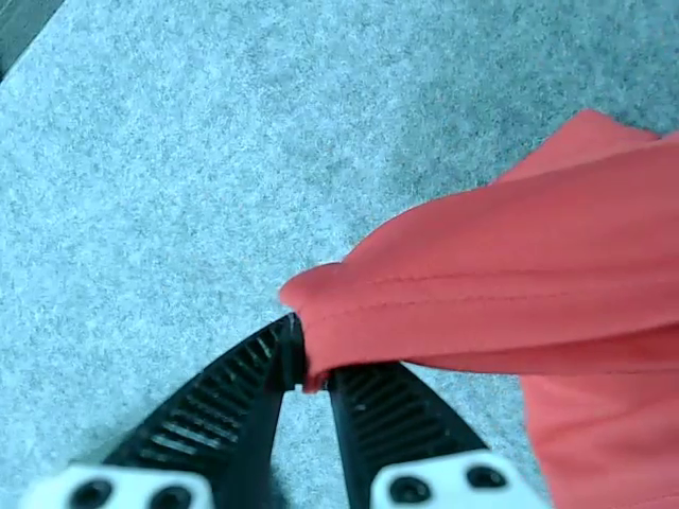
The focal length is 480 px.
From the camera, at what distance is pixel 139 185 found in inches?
11.66

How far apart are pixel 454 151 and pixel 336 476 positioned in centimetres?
19.1

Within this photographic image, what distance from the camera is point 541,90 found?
0.209m

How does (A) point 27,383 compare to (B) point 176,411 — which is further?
(A) point 27,383

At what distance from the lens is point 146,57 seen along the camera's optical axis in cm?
27.8

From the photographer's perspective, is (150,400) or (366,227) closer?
(366,227)

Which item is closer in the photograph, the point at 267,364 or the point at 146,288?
the point at 267,364

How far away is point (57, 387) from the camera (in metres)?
0.355

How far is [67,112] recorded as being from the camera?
1.015ft

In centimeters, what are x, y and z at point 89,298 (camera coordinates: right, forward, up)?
(-16.0, 32.8, -3.2)

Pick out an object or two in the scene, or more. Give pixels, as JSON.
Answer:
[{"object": "red shirt", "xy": [509, 286]}]

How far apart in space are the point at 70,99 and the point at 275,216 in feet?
0.528

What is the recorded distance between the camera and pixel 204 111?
26.9cm

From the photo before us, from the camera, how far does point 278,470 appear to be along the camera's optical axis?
0.296 metres

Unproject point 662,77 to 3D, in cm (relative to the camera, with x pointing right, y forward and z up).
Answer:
(13.5, 19.3, 6.9)

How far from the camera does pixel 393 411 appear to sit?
0.317ft

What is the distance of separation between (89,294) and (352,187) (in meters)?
0.203

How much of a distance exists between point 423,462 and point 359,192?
0.174 metres
